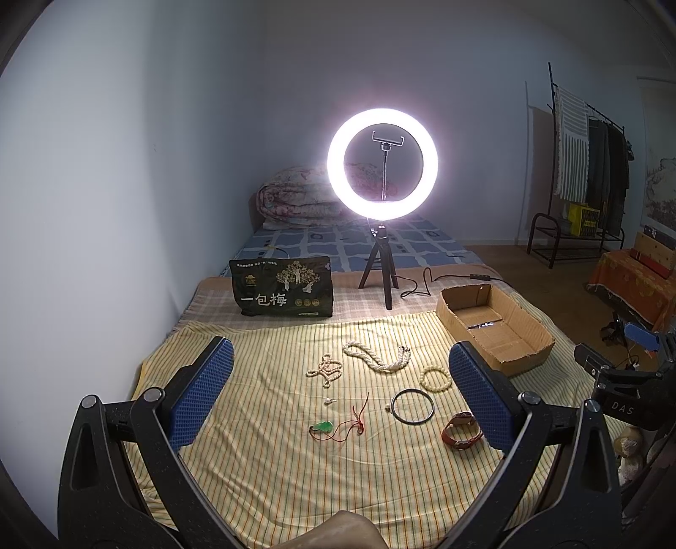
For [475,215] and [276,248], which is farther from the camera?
[475,215]

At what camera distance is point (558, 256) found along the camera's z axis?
1673 millimetres

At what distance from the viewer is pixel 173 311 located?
0.563 metres

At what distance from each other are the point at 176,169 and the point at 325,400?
661mm

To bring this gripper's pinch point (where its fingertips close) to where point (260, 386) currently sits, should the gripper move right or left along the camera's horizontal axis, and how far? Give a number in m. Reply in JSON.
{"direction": "left", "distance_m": 0.138}

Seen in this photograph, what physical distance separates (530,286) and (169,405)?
1.826 m

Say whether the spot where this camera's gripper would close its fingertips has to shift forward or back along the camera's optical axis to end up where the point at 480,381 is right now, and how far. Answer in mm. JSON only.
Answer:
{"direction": "back", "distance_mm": 53}

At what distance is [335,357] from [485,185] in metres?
2.015

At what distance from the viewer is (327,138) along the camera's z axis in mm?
1649

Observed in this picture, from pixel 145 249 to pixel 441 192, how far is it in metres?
1.942

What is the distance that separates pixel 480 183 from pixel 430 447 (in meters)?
2.080

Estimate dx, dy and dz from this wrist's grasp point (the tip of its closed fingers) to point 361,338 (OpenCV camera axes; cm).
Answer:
(4.8, 11.6, 39.6)

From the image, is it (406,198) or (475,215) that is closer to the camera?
(406,198)

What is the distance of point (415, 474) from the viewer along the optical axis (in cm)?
25.1

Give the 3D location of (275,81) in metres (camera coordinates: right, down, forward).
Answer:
(-0.445, -1.296, 1.456)

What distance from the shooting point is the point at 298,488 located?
0.239 metres

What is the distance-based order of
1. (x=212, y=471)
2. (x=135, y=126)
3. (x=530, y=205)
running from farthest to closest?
1. (x=530, y=205)
2. (x=135, y=126)
3. (x=212, y=471)

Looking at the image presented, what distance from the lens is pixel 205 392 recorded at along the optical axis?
0.266ft

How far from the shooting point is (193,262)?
0.697 m

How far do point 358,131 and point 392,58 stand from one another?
157.0cm

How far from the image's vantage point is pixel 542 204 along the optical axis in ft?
6.191

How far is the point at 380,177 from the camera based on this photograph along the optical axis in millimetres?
1302

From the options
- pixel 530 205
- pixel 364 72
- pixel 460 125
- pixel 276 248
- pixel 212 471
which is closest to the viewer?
pixel 212 471

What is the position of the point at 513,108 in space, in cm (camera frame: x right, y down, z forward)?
(149.0, -135.0, 154.2)

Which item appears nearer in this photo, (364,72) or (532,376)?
(532,376)

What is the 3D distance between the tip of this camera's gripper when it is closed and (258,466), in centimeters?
29.8

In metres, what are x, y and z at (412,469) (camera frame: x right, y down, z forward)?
(0.099, 0.272, 0.259)
